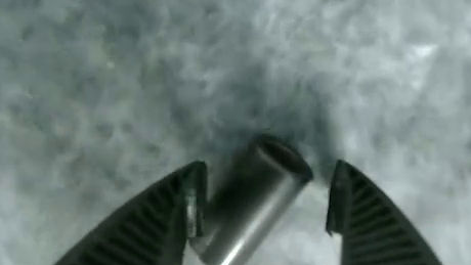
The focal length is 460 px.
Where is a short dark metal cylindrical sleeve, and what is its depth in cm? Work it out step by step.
Location: (251, 211)
Endpoints: (204, 261), (291, 147)
Apparent span = √((291 − 204)² + (261 − 147)²) = 143 px
Actual span ≈ 3.6 cm
Depth = focal length × actual span ÷ apparent span = 460 × 3.6 ÷ 143 = 11.6 cm
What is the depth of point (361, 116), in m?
0.116
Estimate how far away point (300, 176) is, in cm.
11.5
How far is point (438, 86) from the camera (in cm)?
11.2
